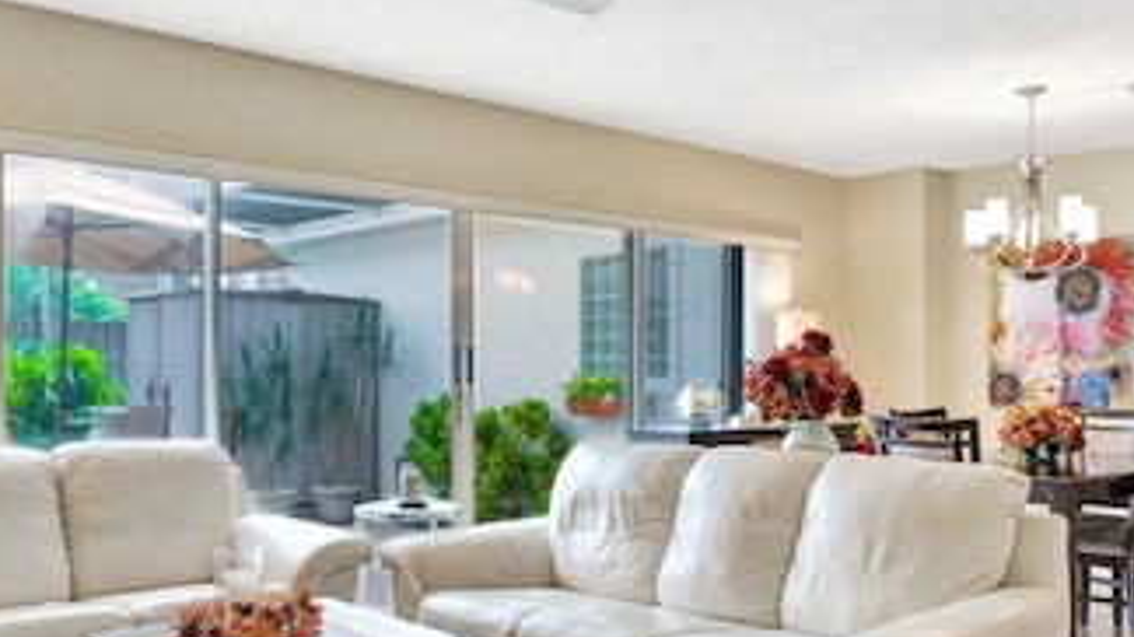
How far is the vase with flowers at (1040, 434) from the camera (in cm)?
455.1
